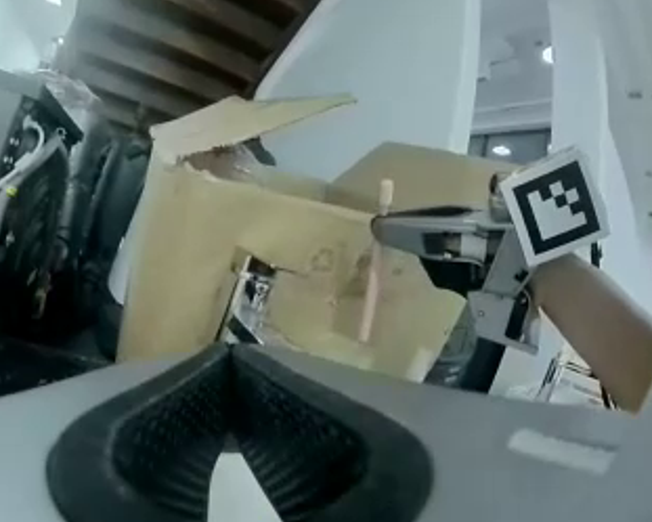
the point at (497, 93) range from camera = 463 centimeters
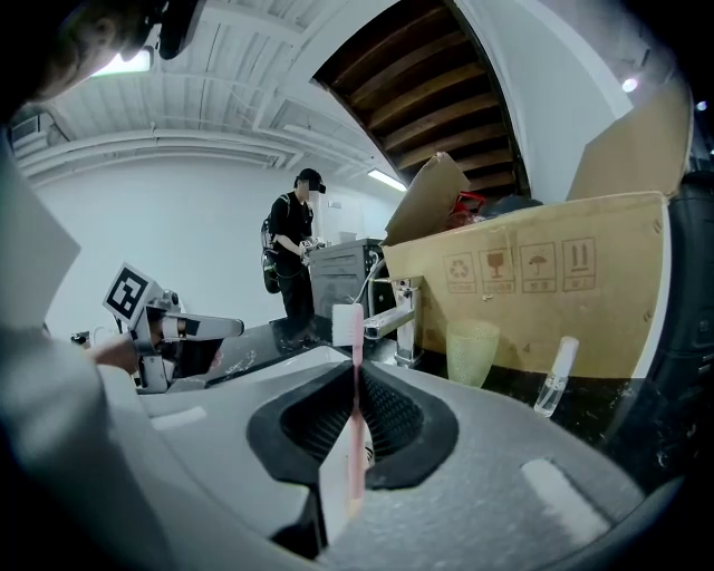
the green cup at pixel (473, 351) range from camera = 19 centimeters
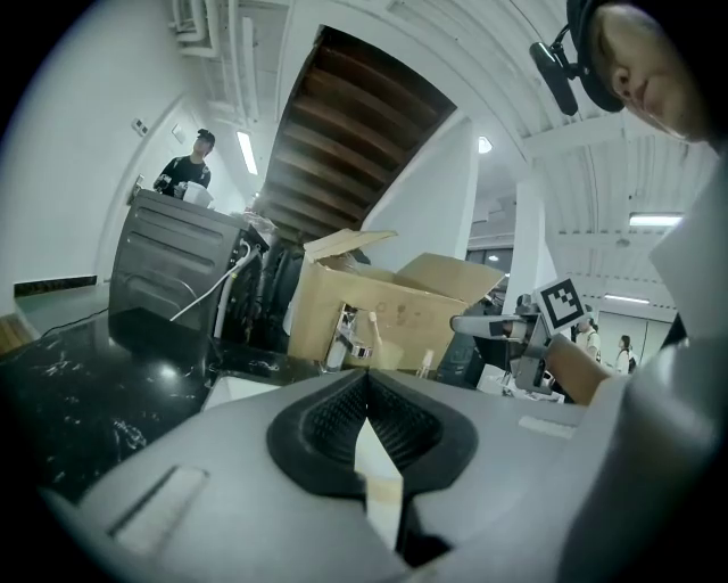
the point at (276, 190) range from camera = 167 centimeters
